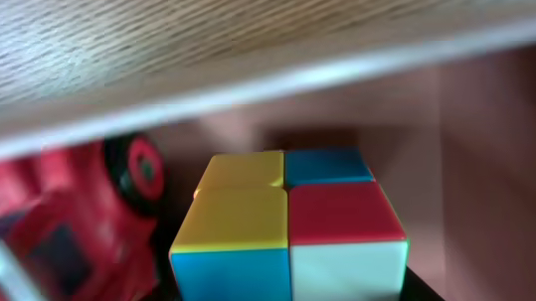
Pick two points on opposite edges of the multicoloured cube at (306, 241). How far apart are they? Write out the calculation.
True size ≈ 5.1 cm
Edges: (174, 241), (407, 241)
Size in pixels = 407 - 174 = 233 px
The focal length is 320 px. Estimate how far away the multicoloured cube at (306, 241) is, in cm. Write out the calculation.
Distance from the camera = focal length * true size / size in pixels = 320 * 5.1 / 233 = 7.0 cm
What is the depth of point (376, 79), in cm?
12.5
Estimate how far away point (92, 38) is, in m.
0.117
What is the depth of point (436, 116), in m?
0.133
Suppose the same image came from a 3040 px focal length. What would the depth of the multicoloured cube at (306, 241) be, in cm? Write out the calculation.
Distance from the camera = focal length * true size / size in pixels = 3040 * 5.1 / 233 = 66.5 cm
